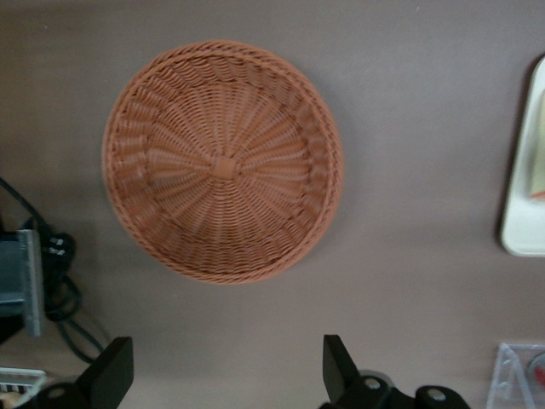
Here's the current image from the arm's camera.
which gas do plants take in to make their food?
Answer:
carbon dioxide
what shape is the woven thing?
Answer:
round
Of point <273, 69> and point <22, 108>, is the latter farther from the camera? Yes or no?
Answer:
yes
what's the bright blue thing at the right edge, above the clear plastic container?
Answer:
the thing at the right edge above the clear container is white, not bright blue.
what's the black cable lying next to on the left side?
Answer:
a grey metal device
